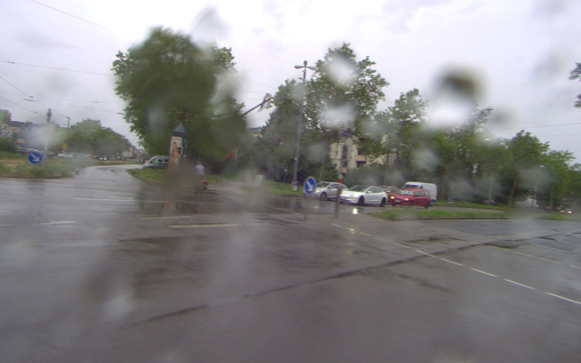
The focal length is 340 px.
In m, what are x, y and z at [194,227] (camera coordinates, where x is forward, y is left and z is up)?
(7.83, 2.24, -1.03)

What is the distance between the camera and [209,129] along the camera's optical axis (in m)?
41.3

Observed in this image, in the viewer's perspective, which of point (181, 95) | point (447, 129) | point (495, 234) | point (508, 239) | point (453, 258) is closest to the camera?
point (453, 258)

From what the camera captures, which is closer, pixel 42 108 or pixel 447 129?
pixel 42 108

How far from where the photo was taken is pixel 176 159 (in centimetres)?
3097

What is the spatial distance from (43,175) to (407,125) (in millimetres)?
37315

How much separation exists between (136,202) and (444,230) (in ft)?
38.3

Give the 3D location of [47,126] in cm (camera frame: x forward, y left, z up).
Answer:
(1969, 1418, 311)

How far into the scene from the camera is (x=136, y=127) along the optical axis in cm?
4352

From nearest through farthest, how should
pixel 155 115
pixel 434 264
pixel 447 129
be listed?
pixel 434 264 → pixel 155 115 → pixel 447 129

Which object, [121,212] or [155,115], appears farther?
[155,115]

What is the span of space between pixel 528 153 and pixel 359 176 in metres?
31.8

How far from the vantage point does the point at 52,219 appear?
6840 mm

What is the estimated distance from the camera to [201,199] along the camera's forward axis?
16245 mm

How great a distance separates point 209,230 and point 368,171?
5624 cm

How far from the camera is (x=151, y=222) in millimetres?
7875

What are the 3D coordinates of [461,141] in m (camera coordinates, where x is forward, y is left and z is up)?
(50.96, -25.89, 5.82)

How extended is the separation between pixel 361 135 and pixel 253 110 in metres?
15.6

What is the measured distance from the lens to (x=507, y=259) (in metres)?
8.62

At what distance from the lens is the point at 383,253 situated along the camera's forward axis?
7.47 meters

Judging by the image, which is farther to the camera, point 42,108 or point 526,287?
point 42,108

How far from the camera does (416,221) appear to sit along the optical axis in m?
15.8

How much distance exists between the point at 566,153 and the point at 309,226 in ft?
283
